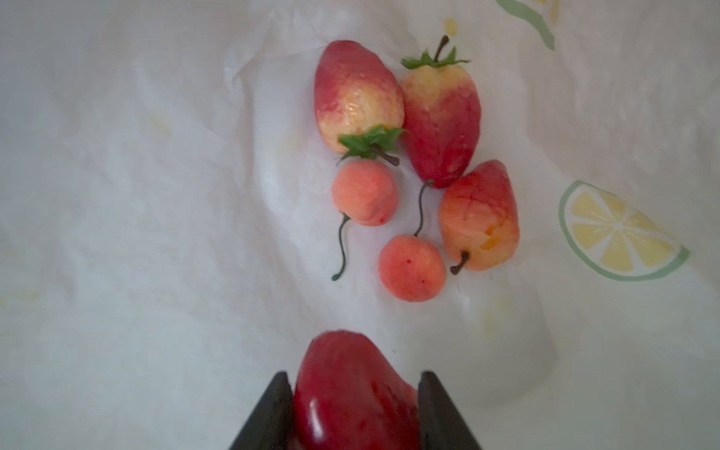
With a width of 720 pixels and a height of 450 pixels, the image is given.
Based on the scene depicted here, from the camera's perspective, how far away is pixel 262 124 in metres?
0.20

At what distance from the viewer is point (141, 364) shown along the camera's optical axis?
6.66 inches

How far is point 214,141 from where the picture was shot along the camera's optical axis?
190 millimetres

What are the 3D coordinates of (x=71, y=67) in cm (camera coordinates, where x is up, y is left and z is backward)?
(8.1, 15.9, -17.0)

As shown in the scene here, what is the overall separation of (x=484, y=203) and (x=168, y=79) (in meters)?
0.20

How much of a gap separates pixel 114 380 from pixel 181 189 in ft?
0.32

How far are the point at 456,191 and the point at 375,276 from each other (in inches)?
2.82

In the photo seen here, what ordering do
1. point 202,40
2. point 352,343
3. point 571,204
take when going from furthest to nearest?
point 571,204 > point 202,40 > point 352,343

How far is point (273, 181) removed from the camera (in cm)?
19.9

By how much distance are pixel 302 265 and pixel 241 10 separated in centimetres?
16.2

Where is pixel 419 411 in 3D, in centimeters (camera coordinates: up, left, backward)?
(-4.0, -1.4, -7.7)

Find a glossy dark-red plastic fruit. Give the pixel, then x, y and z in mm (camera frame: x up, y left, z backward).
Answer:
(353, 420), at (-43, 1, -77)

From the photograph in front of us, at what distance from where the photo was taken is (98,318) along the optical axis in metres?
0.17

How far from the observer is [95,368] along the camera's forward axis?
0.16 m

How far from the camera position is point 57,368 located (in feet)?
0.52

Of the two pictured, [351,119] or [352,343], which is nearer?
[352,343]

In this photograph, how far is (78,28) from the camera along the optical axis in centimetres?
16.7

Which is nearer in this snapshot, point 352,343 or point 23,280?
point 352,343
